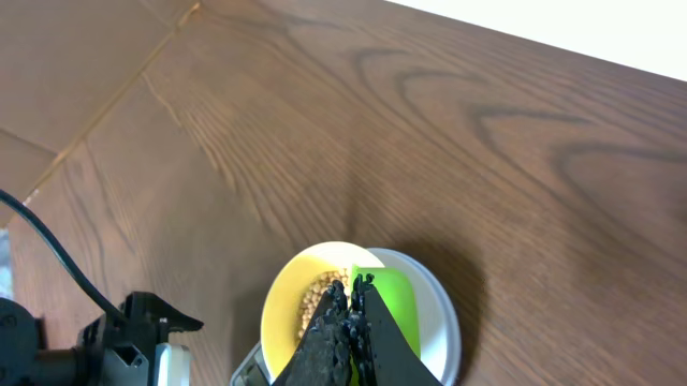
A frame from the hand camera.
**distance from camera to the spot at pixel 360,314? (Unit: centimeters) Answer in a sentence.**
From the lens, the spot at pixel 360,314 is about 7.9 cm away.

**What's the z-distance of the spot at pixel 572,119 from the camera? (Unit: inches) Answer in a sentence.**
The spot at pixel 572,119 appears at a camera distance of 12.5 in.

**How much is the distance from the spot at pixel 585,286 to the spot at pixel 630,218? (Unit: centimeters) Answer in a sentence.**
The 3D distance between the spot at pixel 585,286 and the spot at pixel 630,218 comes to 6.5 cm.

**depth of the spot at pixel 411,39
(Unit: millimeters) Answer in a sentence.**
The depth of the spot at pixel 411,39 is 448 mm.

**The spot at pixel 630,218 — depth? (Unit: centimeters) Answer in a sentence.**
The distance from the camera to the spot at pixel 630,218 is 26.9 cm.

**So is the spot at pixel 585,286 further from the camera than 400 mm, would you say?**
no

